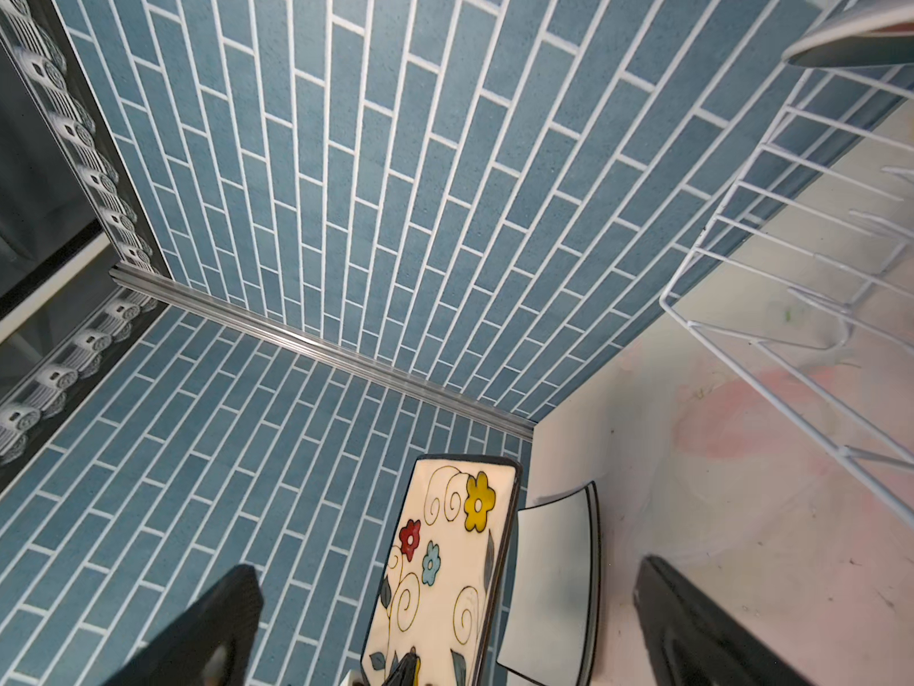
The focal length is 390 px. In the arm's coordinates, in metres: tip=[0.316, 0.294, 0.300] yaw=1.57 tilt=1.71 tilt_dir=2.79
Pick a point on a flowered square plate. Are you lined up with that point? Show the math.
Flowered square plate: at (445, 558)
Where the gripper would land if lowered vertically: right of the image
Error right in the image ~ -0.116 m
Error up in the image ~ 0.222 m
Image right, in the arm's axes = (cos(yaw), sin(yaw)) = (cos(1.57), sin(1.57)) = (0.001, 1.000)
Image up, in the arm's axes = (-sin(yaw), cos(yaw)) = (-1.000, 0.001)
Move = error right * image right + error up * image up = -0.116 * (0.001, 1.000) + 0.222 * (-1.000, 0.001) = (-0.222, -0.116) m
New position = tip + move = (0.316, 0.294) + (-0.222, -0.116) = (0.094, 0.178) m
Length of the move = sqrt((-0.222)**2 + (-0.116)**2) = 0.250 m
Lined up (within 0.02 m)? 0.250 >= 0.02, so no
